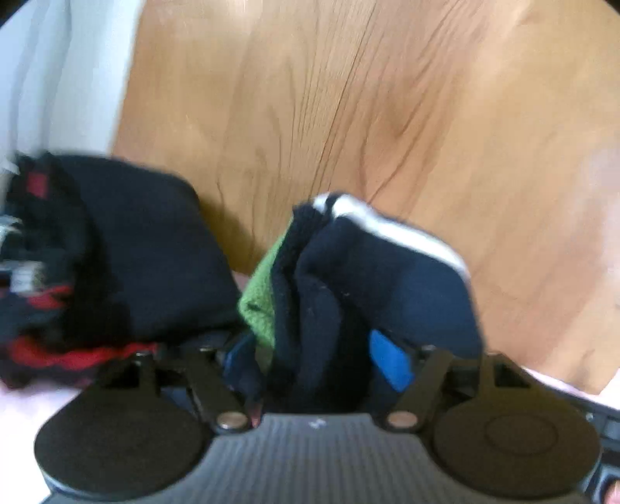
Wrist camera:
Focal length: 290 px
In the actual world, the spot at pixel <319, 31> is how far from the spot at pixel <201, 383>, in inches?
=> 10.5
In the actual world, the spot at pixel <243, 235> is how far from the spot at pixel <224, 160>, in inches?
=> 3.2
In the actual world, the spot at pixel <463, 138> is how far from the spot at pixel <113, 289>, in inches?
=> 11.4
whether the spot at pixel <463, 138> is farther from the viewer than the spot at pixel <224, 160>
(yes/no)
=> No
